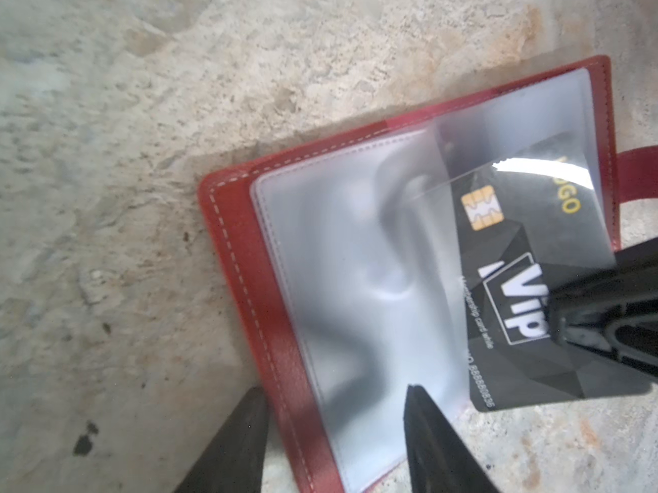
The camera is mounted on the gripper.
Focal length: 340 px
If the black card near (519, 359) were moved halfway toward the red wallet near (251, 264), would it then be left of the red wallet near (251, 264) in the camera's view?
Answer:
No
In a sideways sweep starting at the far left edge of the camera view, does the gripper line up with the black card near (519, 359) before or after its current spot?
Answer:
After
